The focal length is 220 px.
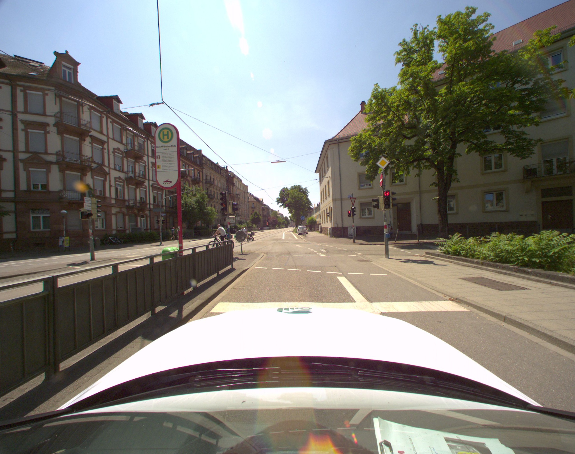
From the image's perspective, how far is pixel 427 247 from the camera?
500 inches

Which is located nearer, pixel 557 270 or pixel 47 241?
pixel 557 270

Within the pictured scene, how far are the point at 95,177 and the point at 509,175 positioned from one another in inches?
1530

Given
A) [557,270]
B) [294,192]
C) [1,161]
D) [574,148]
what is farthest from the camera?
[294,192]

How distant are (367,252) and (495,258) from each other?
224 inches

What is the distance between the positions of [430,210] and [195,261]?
2069cm

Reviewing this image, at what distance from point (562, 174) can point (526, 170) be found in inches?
64.8

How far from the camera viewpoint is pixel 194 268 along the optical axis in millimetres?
4914

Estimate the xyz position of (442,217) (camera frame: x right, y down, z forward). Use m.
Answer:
(11.18, -0.63, 15.91)

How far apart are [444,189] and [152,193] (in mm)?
36825

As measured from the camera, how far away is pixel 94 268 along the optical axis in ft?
8.25

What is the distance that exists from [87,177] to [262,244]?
68.2 ft

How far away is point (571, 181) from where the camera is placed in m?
14.3

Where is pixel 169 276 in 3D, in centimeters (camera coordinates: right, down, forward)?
(-228, 94, 402)

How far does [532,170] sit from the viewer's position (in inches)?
587

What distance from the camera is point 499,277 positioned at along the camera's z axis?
5.59 metres

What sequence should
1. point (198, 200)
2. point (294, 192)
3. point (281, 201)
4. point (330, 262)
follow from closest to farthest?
1. point (330, 262)
2. point (198, 200)
3. point (294, 192)
4. point (281, 201)

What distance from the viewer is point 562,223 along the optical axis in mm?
14778

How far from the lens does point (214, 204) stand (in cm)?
5832

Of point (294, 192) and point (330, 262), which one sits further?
point (294, 192)

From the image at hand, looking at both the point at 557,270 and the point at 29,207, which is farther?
the point at 29,207

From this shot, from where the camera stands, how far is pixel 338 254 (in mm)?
11539

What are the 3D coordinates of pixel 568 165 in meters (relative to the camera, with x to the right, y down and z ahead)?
(18.12, -3.88, 14.08)
